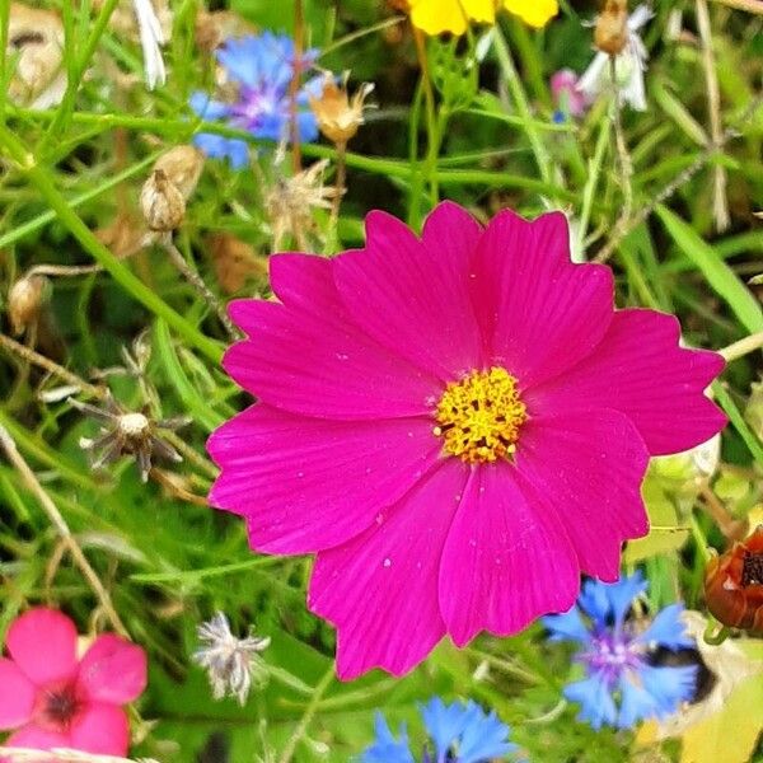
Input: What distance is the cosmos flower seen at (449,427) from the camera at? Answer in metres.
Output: Depth: 0.29 metres.
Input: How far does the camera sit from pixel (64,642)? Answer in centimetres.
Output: That's 33 centimetres.
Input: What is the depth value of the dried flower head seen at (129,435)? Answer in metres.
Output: 0.28 metres or so.
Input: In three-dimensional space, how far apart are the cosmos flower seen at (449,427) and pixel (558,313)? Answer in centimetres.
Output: That's roughly 3 centimetres.
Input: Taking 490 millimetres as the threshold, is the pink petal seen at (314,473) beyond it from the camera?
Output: No
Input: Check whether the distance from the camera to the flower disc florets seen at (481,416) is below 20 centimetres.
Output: No
